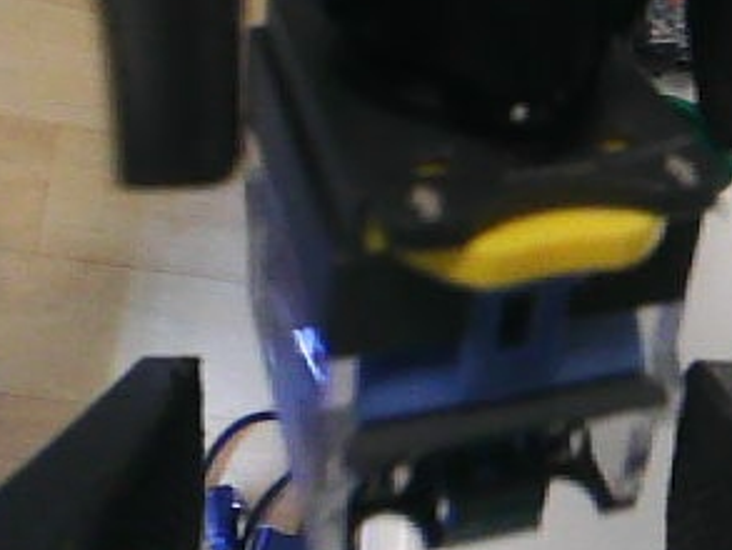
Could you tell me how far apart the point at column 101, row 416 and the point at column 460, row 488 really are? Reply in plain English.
The distance of the point at column 101, row 416 from the point at column 460, row 488 is about 3 centimeters.

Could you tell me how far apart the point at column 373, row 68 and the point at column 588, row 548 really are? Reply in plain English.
The distance of the point at column 373, row 68 from the point at column 588, row 548 is about 31 centimeters.

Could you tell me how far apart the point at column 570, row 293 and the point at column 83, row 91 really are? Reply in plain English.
The distance of the point at column 570, row 293 from the point at column 83, row 91 is about 111 centimeters.

